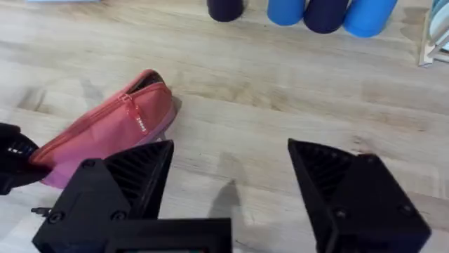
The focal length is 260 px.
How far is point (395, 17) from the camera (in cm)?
49.7
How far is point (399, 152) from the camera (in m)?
0.403
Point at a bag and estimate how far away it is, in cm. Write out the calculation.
Location: (106, 130)
Edge pixels: (42, 183), (170, 90)
Size in the image = sqrt((170 - 42)^2 + (183 - 90)^2) = 158 px
Physical size ≈ 22.8 cm
Depth = focal length * physical size / size in the image = 260 * 22.8 / 158 = 37.5 cm
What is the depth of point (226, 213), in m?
0.390
